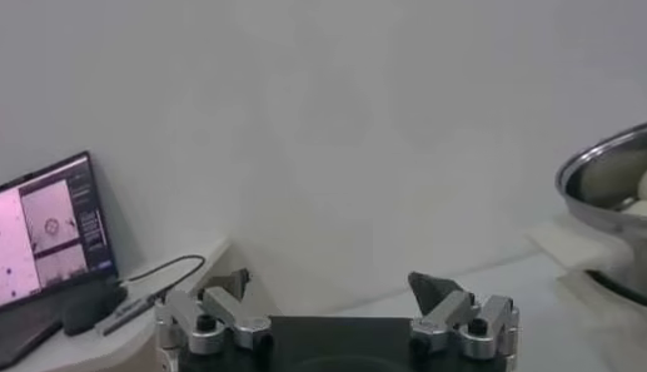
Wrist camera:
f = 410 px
- Of pixel (633,11) and the laptop near (24,233), which sits deeper in the scene?
- The laptop near (24,233) is further.
- For this image, determine the depth of pixel (134,264).
- Estimated at 0.876 m.
- What's the depth of pixel (346,64) in this frame?
- 0.725 m.
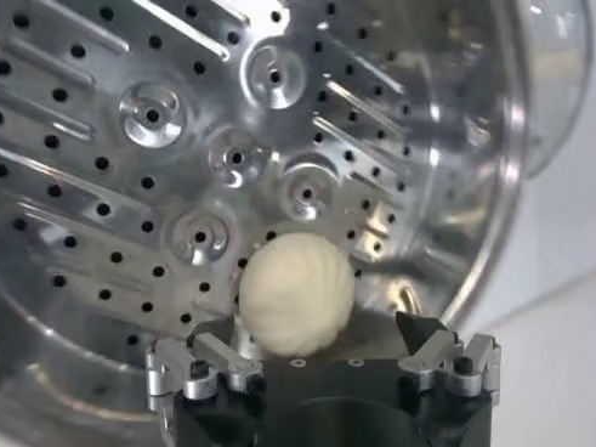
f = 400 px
- Of the perforated tray near (138,170) and pixel (363,84), which sits deeper in the scene?
- Pixel (363,84) is further.
- For this image, determine the depth of pixel (77,128).
- Estimated at 0.199 m.
- What's the depth of pixel (583,233) in this frame?
- 0.586 m.
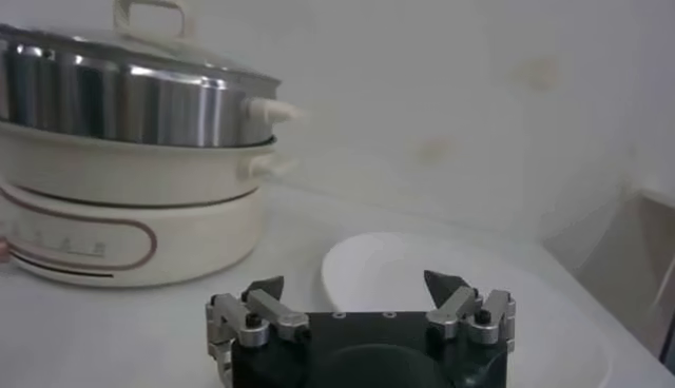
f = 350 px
- Of the plate near (390,264) and pixel (382,34), which sits deeper in the scene?
- Pixel (382,34) is further.
- For this image, determine the depth of pixel (468,55).
- Estimated at 0.663 m.
- What's the depth of pixel (422,174) in this frame?
- 0.728 m.
